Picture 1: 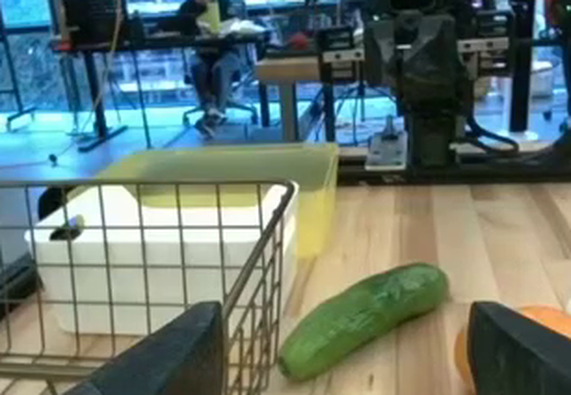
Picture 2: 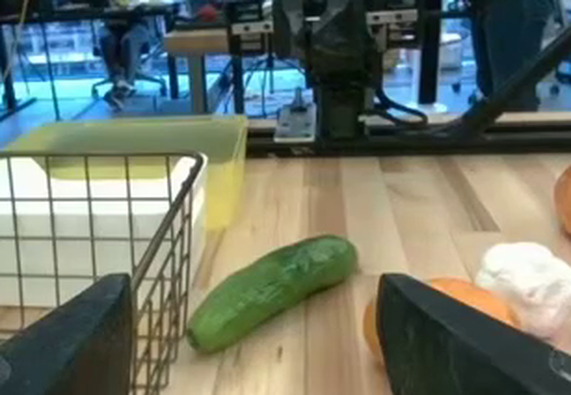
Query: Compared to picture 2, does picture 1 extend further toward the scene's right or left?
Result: left
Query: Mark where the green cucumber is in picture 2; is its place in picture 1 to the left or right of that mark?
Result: right
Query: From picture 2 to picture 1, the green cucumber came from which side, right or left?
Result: left
